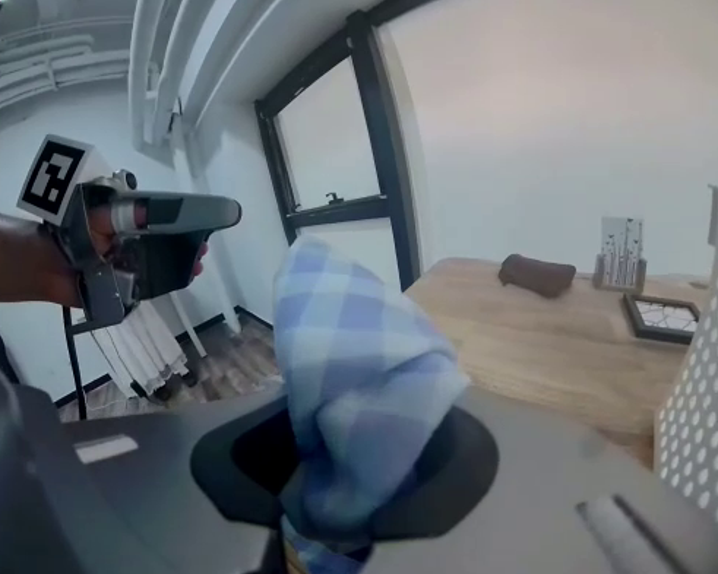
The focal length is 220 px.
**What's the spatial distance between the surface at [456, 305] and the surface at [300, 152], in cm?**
~130.1 cm

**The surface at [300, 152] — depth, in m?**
~1.193 m

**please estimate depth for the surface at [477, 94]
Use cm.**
~56.1 cm

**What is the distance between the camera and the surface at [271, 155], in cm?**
~127.8 cm

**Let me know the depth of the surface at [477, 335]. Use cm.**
~30.1 cm

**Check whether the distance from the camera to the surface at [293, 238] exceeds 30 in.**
Yep

